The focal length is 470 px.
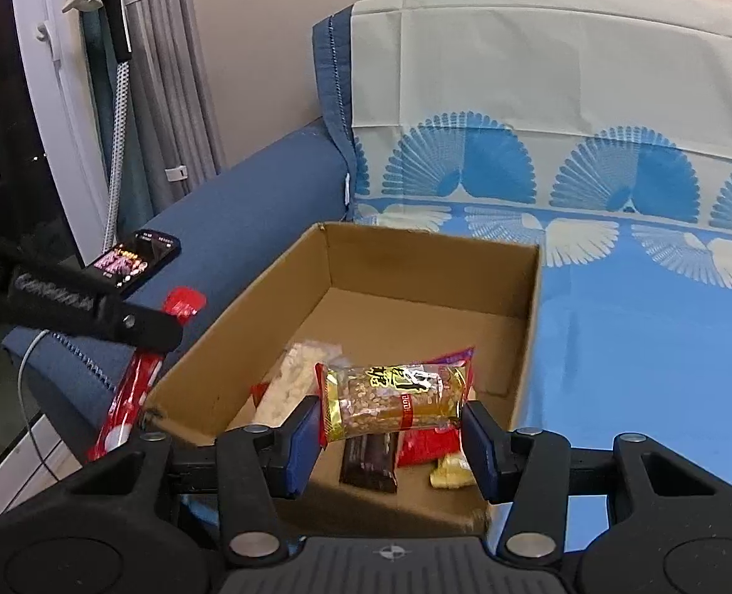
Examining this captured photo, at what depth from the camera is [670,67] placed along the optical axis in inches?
22.79

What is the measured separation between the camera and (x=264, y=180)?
0.686m

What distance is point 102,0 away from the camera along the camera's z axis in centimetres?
65.5

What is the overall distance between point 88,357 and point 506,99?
704mm

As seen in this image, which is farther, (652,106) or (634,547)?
(652,106)

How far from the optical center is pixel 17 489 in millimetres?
887

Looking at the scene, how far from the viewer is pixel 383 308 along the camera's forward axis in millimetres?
590

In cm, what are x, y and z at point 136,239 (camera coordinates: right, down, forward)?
(-27.1, -6.8, 50.5)

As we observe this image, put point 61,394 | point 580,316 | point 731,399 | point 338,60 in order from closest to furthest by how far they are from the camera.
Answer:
point 61,394 < point 731,399 < point 580,316 < point 338,60

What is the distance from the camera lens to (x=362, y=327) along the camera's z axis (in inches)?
22.27

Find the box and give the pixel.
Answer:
[528, 312]

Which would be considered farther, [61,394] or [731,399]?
[731,399]

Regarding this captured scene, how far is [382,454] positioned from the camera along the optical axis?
0.386m

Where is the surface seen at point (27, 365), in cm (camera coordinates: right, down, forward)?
(-32.6, 6.4, 36.2)

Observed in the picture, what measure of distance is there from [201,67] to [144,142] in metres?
0.299

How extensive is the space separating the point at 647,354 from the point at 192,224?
1.933 feet

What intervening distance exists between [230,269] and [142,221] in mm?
561

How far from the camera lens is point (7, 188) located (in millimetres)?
959

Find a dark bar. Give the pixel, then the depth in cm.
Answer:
(370,459), 38.3 cm

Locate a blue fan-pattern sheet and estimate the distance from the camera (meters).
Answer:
[680,382], 0.447 meters
